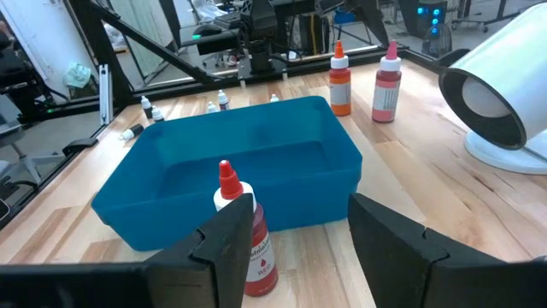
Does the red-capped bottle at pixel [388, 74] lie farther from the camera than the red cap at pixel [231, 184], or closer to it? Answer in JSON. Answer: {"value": "farther"}
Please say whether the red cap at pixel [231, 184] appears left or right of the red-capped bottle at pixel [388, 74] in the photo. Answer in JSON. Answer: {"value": "left"}
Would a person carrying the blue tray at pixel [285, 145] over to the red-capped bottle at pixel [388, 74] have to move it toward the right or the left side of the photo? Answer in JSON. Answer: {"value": "right"}
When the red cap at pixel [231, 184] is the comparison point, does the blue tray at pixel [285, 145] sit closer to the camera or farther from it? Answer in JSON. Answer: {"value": "farther"}
